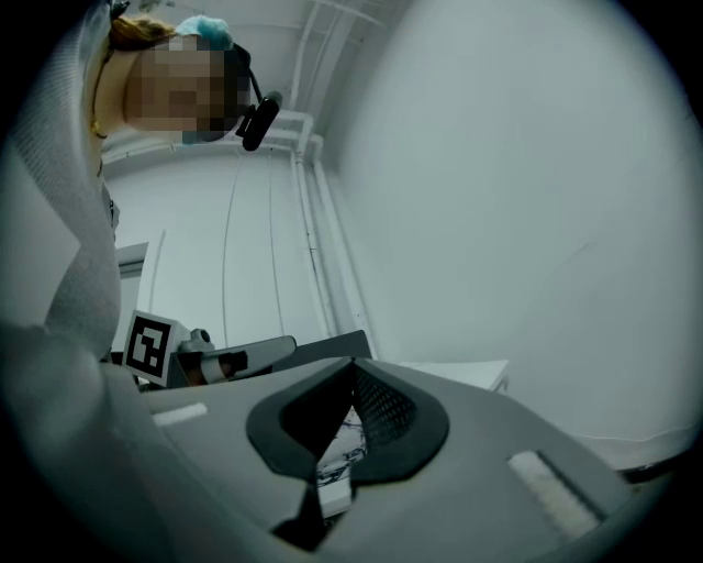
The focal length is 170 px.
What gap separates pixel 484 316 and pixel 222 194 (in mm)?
1797

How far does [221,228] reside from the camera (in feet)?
3.016

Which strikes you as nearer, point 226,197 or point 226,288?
point 226,288

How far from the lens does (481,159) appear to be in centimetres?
46.9

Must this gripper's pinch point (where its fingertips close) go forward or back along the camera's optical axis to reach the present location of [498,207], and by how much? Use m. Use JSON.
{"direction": "forward", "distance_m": 0.355}

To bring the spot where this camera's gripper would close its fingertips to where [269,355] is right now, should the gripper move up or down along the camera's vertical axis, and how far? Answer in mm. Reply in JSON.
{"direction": "down", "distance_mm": 26}

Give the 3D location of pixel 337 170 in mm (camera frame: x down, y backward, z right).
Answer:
(-1131, -1588, -173)

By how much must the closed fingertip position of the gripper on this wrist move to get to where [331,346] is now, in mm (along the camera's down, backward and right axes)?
(294, -673, -106)

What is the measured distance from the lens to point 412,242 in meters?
0.852

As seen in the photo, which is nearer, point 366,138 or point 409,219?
point 409,219

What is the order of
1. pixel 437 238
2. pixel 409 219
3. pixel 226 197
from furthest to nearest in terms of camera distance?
pixel 226 197 > pixel 409 219 > pixel 437 238

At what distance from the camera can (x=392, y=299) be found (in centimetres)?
102.0

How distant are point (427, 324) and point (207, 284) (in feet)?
4.058

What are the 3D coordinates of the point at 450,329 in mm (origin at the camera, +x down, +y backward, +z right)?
(240, -676, 443)

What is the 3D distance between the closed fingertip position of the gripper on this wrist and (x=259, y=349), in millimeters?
94

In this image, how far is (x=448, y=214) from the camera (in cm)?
64.8

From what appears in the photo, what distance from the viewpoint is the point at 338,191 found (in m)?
1.477

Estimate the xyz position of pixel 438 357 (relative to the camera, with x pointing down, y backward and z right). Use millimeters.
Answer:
(406, -729, 425)

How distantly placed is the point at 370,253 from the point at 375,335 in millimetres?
577

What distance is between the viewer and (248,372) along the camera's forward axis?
12.5 centimetres

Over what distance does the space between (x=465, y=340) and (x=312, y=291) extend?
0.796 m

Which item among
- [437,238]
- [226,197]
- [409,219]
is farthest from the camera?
[226,197]

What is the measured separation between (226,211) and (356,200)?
1.013 metres

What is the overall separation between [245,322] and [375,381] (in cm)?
93.8

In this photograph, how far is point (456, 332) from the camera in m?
0.650

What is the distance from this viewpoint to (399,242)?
0.939 meters
